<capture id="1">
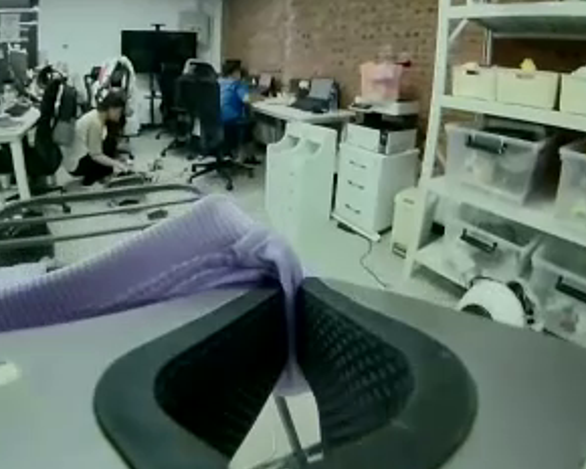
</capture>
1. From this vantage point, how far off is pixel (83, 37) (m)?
About 3.43 m
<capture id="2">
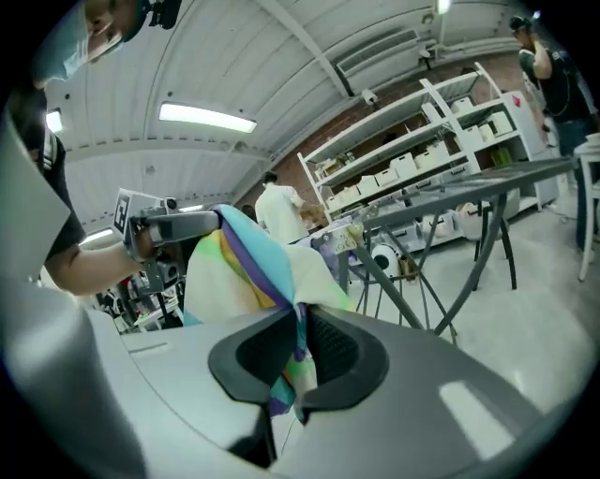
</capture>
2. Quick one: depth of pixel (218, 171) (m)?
About 2.78 m
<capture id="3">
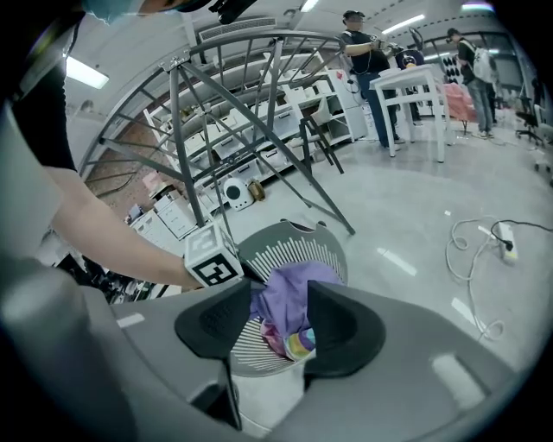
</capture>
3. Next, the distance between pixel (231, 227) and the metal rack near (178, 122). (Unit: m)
About 1.21 m
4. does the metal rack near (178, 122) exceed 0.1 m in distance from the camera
Yes
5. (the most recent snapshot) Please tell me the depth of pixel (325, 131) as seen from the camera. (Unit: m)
About 2.29 m
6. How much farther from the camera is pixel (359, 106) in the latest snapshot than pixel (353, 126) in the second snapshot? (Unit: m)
0.51 m
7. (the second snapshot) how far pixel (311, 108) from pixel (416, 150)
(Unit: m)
About 1.91 m
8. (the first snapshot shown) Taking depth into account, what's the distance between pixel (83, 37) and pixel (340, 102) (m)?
About 4.12 m
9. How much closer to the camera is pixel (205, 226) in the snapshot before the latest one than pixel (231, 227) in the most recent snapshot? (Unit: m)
1.24 m
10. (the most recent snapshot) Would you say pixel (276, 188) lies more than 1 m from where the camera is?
Yes
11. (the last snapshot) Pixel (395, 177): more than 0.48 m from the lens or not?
Yes
